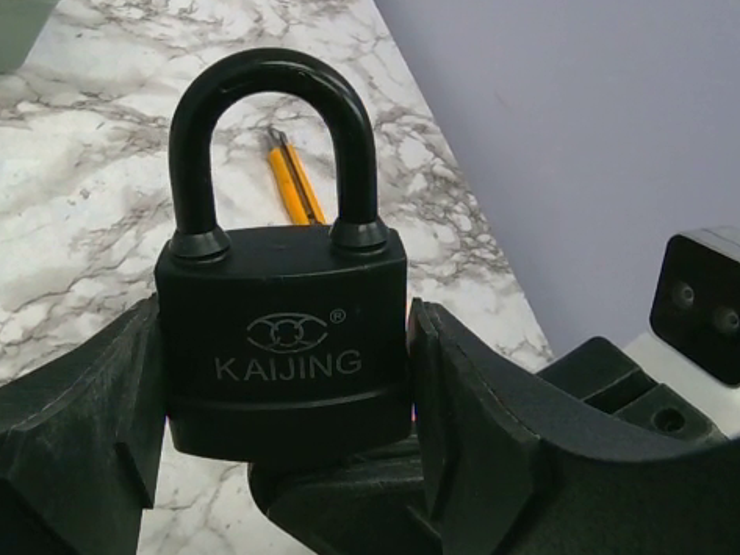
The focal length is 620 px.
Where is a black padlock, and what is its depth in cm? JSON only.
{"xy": [283, 318], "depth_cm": 12.3}
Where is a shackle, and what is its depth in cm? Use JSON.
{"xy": [260, 69], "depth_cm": 11.4}
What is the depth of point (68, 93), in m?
0.475
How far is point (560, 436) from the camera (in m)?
0.070
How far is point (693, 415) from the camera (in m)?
0.168
